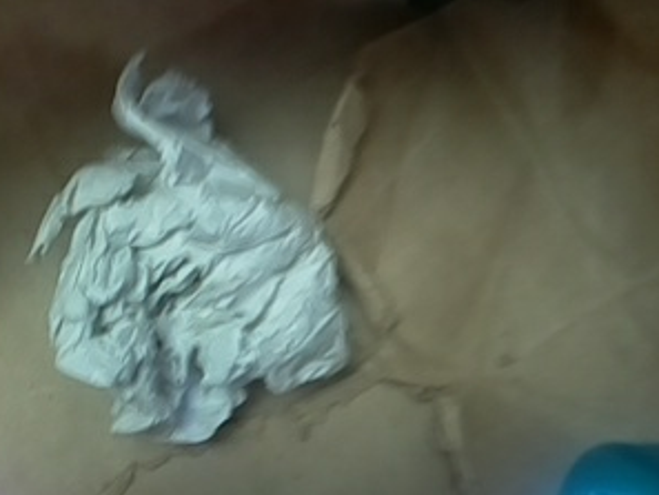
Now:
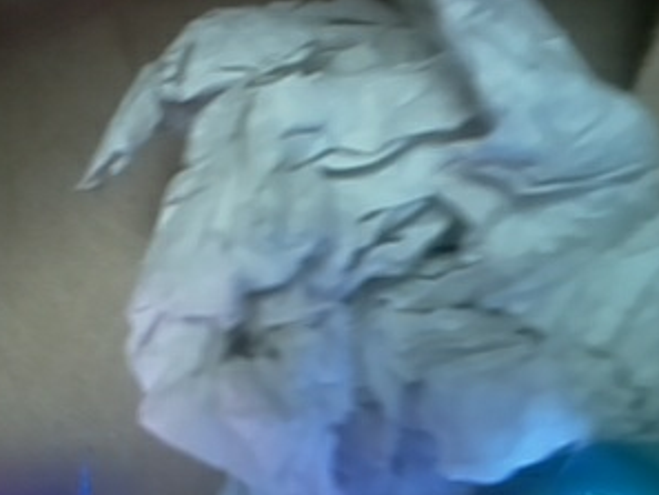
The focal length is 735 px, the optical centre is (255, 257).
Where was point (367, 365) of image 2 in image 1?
[172, 336]
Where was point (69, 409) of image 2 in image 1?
[37, 375]
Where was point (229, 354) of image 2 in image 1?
[91, 335]
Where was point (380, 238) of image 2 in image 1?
[163, 276]
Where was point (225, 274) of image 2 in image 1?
[82, 300]
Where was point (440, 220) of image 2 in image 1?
[191, 265]
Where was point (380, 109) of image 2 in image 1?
[159, 215]
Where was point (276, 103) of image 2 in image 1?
[107, 219]
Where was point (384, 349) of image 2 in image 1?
[179, 328]
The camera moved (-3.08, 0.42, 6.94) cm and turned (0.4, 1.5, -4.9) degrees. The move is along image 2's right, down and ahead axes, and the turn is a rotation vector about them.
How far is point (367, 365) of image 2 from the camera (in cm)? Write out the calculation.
In image 1: (172, 336)
Lens distortion: small
With the camera's turn undone = (172, 336) rotated by (-0.4, -1.5, 4.9) degrees = (146, 333)
Disparity in x = 146 - 367 = -221 px
Pixels from centre = 146 - 255 = -109 px
Depth = (focal length * move right - pixels from centre * move ahead) / disparity = (735 * (-3.08) - (-109) * 6.94) / (-221) = (-2263.8 - (-756.46)) / (-221) = -1507.34 / (-221) = 6.8 cm
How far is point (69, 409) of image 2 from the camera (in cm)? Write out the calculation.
In image 1: (37, 375)
Lens distortion: small
With the camera's turn undone = (37, 375) rotated by (-0.4, -1.5, 4.9) degrees = (6, 361)
Disparity in x = 6 - 69 = -63 px
Pixels from centre = 6 - 255 = -249 px
Depth = (focal length * move right - pixels from centre * move ahead) / disparity = (735 * (-3.08) - (-249) * 6.94) / (-63) = (-2263.8 - (-1728.06)) / (-63) = -535.74 / (-63) = 8.5 cm
